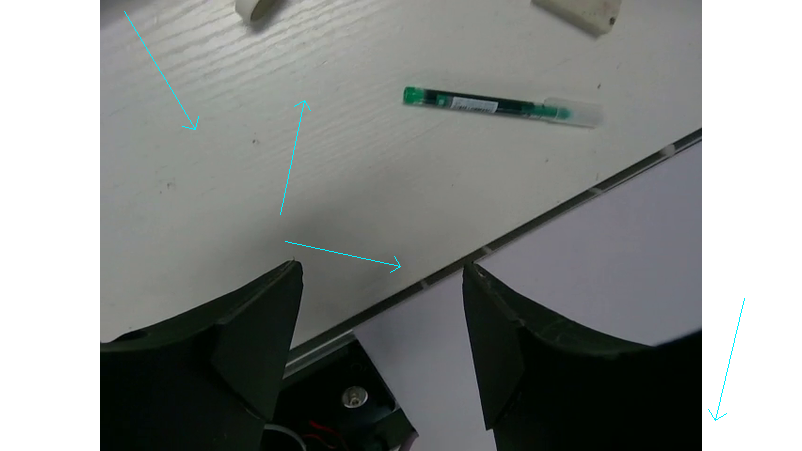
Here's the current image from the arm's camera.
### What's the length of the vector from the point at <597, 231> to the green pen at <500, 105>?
Somewhere around 0.134 m.

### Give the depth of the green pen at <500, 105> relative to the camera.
0.231 m, roughly.

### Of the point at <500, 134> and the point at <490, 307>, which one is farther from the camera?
The point at <500, 134>, by depth.

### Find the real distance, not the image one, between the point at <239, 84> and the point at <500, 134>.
Around 0.162 m, point to point.

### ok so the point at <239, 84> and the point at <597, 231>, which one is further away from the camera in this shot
The point at <597, 231> is farther.

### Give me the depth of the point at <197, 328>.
0.081 m from the camera.

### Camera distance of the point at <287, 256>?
Close to 0.238 m.

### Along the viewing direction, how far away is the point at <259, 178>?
The depth is 0.219 m.

